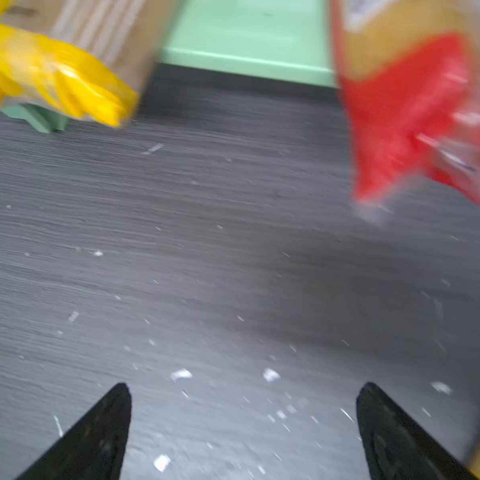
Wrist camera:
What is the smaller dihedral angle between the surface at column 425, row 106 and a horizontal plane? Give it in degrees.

39°

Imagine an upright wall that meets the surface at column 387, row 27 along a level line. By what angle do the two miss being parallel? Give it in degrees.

49°

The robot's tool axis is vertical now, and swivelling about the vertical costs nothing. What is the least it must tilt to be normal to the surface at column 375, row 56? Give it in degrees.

47°

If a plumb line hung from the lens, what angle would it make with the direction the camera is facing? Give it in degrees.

18°

